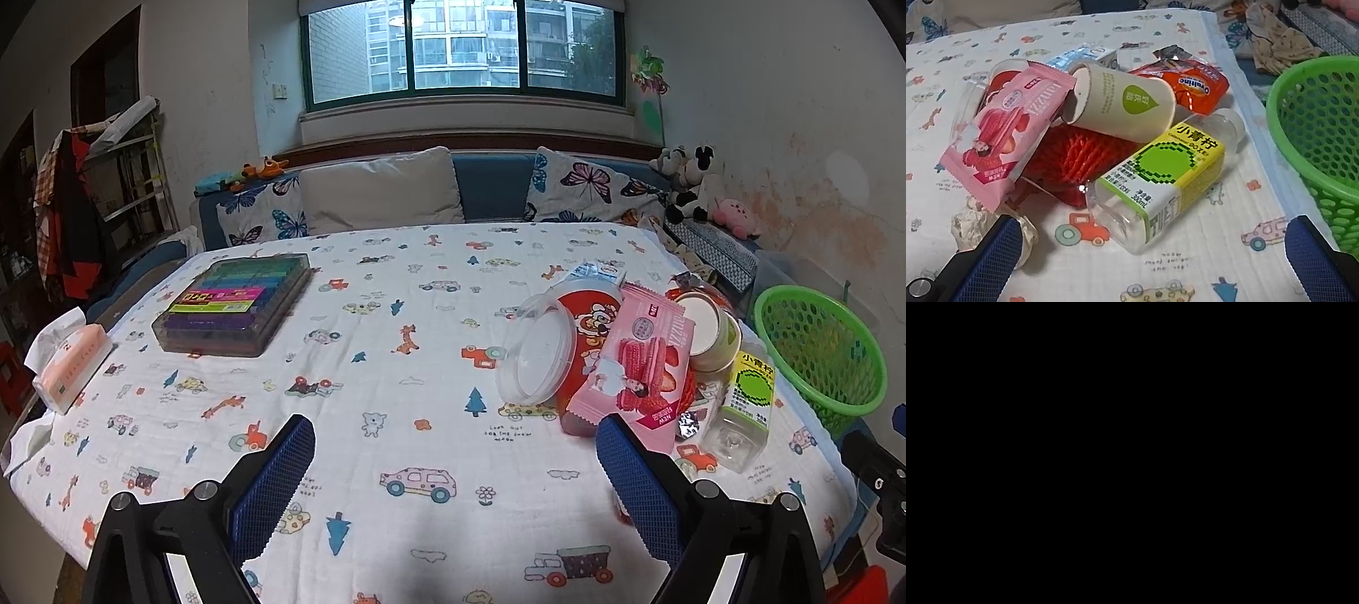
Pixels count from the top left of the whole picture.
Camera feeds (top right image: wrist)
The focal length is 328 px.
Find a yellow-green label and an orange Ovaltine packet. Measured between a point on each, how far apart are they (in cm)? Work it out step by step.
Yellow-green label: pixel (1164, 177), depth ~ 24.0 cm
Orange Ovaltine packet: pixel (1196, 87), depth ~ 33.5 cm
Offset across the image ~ 8.6 cm
Depth offset = 33.5 - 24.0 = 9.5 cm
Distance = sqrt(offset across the image**2 + depth offset**2) = sqrt(8.6**2 + 9.5**2) = 12.8 cm
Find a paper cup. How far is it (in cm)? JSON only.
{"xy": [1122, 102], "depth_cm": 26.1}
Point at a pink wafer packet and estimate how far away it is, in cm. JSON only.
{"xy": [1008, 134], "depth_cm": 23.6}
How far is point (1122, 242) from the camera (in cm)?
23.3
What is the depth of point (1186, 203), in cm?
25.5
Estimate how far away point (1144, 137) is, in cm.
28.8
